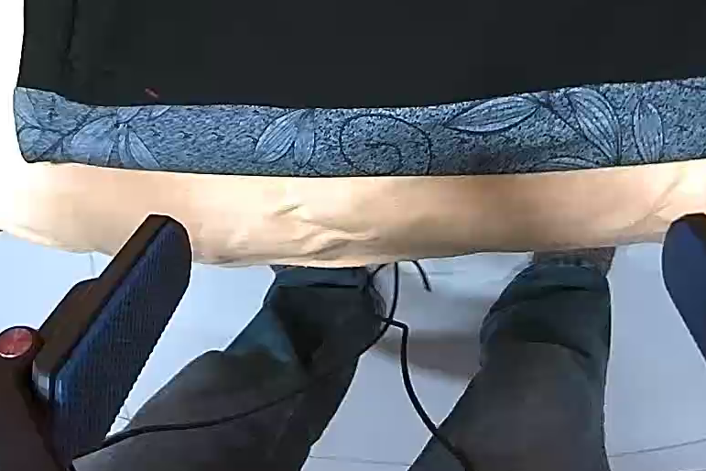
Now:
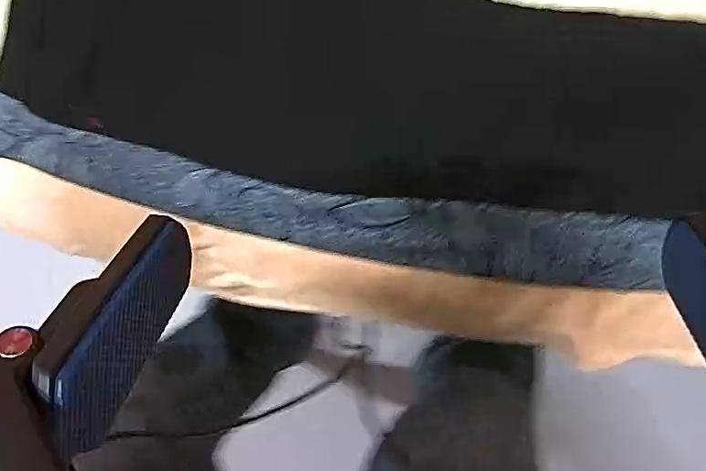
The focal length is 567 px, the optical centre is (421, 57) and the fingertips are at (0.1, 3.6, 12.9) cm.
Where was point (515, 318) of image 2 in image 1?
[639, 210]
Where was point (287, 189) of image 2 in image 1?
[394, 110]
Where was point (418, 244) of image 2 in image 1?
[545, 140]
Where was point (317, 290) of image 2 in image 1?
[432, 226]
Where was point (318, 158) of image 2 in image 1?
[404, 80]
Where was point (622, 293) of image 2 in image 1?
out of view
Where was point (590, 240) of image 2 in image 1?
out of view
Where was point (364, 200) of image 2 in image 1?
[483, 103]
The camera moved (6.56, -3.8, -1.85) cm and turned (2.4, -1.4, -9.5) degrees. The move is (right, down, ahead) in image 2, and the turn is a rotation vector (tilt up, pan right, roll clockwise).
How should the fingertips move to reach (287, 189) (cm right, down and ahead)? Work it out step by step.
Match in image 1: (394, 110)
Lens distortion: small
Without the rotation = (394, 110) rotated by (-2.4, 1.4, 9.5) degrees = (397, 130)
Shift in x = 397 - 287 = 110 px
Pixels from centre = 397 - 421 = -24 px
Depth = (focal length · move right - pixels from centre · move ahead) / shift = (567 · 6.56 - (-24) · (-1.85)) / 110 = (3719.52 - 44.4) / 110 = 3675.12 / 110 = 33.4 cm
Right of the camera ≈ -8.3 cm
Down from the camera ≈ 8.1 cm
Offset = (right, down, depth) - fingertips = (-8.3, 8.1, 33.4) - (0.1, 3.6, 12.9) = (-8.4, 4.5, 20.5) cm
Between the fingers? no
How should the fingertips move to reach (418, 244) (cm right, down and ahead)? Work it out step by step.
Match in image 1: (545, 140)
Lens distortion: small
Without the rotation = (545, 140) rotated by (-2.4, 1.4, 9.5) degrees = (543, 186)
Shift in x = 543 - 418 = 125 px
Pixels from centre = 543 - 421 = 122 px
Depth = (focal length · move right - pixels from centre · move ahead) / shift = (567 · 6.56 - 122 · (-1.85)) / 125 = (3719.52 - (-225.7)) / 125 = 3945.22 / 125 = 31.6 cm
Right of the camera ≈ -0.2 cm
Down from the camera ≈ 10.8 cm
Offset = (right, down, depth) - fingertips = (-0.2, 10.8, 31.6) - (0.1, 3.6, 12.9) = (-0.3, 7.2, 18.7) cm
Between the fingers? no
